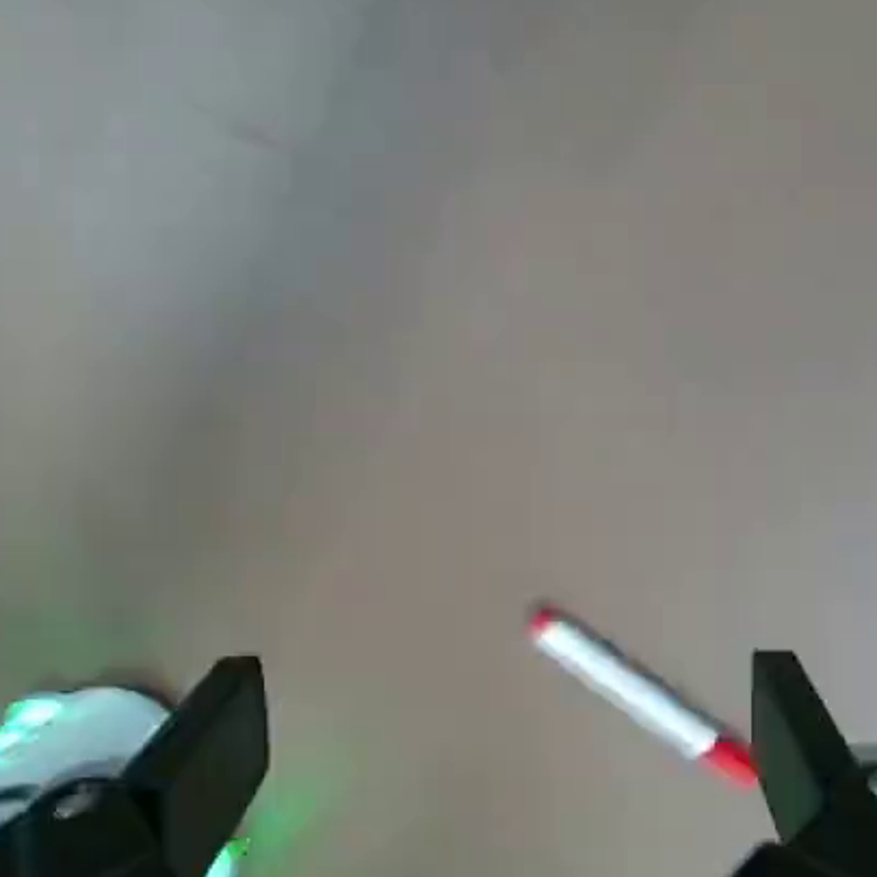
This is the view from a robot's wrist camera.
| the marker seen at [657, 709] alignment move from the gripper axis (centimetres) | right 6.0, then down 16.7 |
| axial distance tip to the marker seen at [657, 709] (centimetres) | 28.3 |
